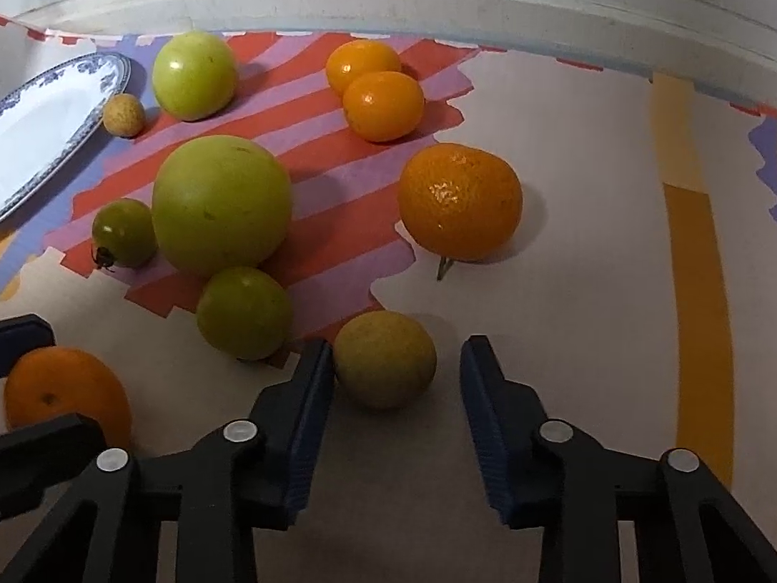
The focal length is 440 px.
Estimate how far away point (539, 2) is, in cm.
19.9
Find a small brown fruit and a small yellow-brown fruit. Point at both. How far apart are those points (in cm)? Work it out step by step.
Small brown fruit: at (124, 114), depth ≈ 20.4 cm
Small yellow-brown fruit: at (385, 358), depth ≈ 10.8 cm
Offset in the image plane ≈ 17.7 cm
Depth offset = 20.4 - 10.8 = 9.6 cm
Total distance = √(offset in the image plane² + depth offset²) = √(17.7² + 9.6²) = 20.1 cm
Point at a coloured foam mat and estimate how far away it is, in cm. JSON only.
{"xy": [605, 239], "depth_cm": 15.3}
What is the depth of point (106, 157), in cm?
20.9
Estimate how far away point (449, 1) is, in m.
0.216
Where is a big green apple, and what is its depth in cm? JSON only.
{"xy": [221, 203], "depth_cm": 12.2}
